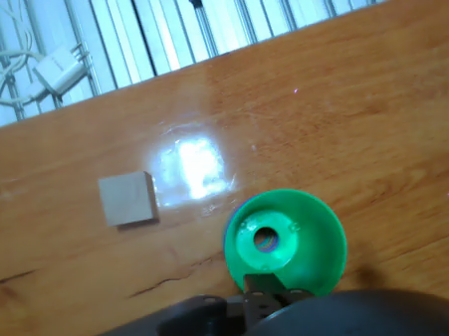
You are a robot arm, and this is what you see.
Query: Exceeds 2 centimetres in width: the small wooden cube? (yes/no)
Result: yes
Query: Can you tell how far the small wooden cube is from the camera? In centimeters, please. Round it. Say it as you would aloud.
Result: forty-four centimetres
